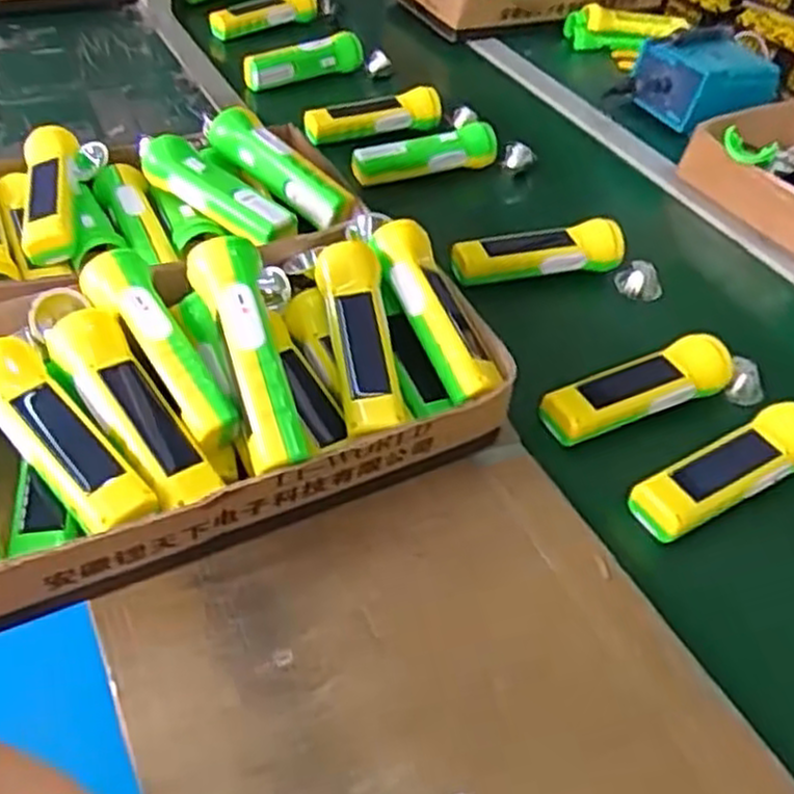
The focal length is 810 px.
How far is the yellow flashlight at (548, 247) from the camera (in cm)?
79.2
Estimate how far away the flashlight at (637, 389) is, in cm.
65.9
